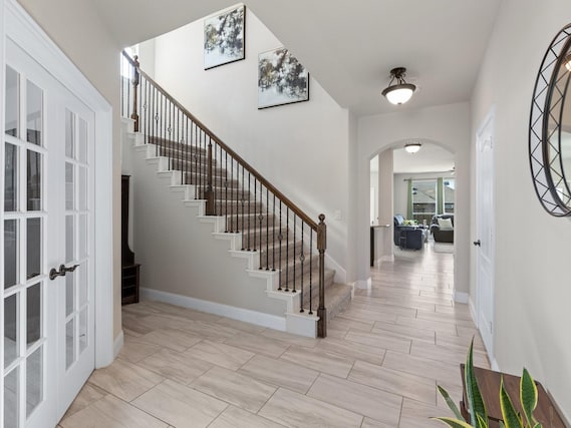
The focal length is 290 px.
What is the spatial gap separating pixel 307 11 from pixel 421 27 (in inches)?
38.9

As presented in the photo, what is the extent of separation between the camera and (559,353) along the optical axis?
1.15 metres

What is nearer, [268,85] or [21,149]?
[21,149]

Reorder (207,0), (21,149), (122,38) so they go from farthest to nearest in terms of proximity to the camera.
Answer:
(122,38), (207,0), (21,149)

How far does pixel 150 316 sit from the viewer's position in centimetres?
346

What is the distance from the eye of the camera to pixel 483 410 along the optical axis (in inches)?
33.9

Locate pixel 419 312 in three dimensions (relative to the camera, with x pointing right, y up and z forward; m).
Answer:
(1.69, -1.24, 3.65)

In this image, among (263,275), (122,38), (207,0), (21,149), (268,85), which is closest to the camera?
(21,149)

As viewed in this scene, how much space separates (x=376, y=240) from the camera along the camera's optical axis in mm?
6857

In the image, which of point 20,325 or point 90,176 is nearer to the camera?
point 20,325

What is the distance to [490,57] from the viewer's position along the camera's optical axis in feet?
8.28

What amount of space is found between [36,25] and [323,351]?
294 cm

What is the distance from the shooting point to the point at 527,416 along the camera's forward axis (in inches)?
30.6

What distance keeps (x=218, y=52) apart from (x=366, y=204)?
395 cm

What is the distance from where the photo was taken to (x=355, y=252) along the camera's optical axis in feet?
15.0

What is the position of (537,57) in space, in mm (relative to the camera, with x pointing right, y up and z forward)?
(1245, 773, 1425)

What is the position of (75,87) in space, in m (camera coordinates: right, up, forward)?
(-1.33, 0.80, 1.88)

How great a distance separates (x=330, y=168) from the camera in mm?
4420

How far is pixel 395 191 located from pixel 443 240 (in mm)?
4307

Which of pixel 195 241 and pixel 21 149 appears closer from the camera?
pixel 21 149

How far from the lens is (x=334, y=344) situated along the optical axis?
282 cm

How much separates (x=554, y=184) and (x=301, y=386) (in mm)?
1974

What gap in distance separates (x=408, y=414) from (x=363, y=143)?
370 cm
